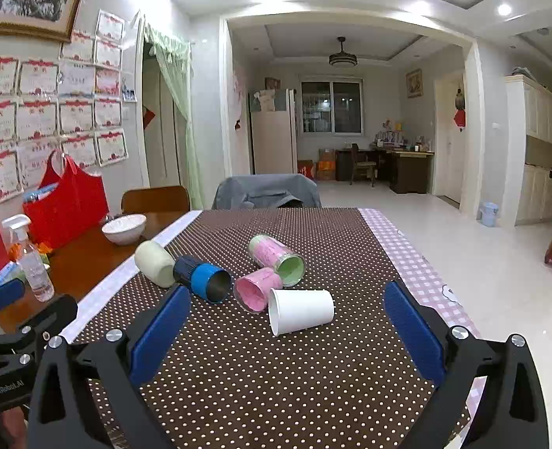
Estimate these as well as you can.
Checking: how far is the spot at [228, 143] from my camera right now, in centimetres? No need to be exact.
244
Is a blue cup visible?
yes
Where in the image do you see a pink cup, and how far from the camera (in centimetres)?
[255, 289], 39 cm
The spot at [187, 23] — depth, in centimetres? No need to be exact.
185
Do you have the white paper cup in sight?
yes
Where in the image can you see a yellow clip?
not visible
